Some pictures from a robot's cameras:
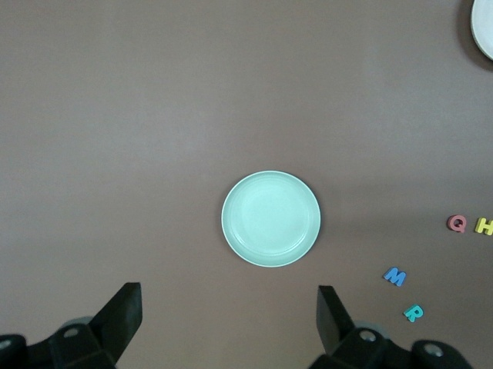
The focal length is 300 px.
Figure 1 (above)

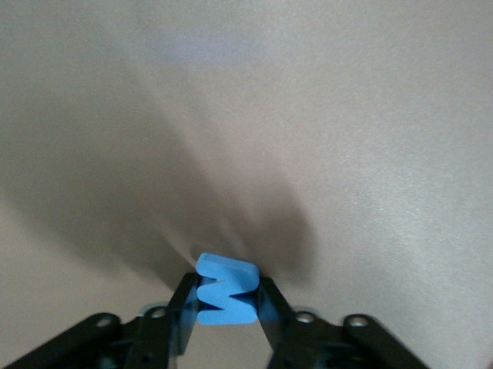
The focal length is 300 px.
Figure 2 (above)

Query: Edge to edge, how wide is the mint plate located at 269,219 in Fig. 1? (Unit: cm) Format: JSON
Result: {"estimate_cm": 20.0}
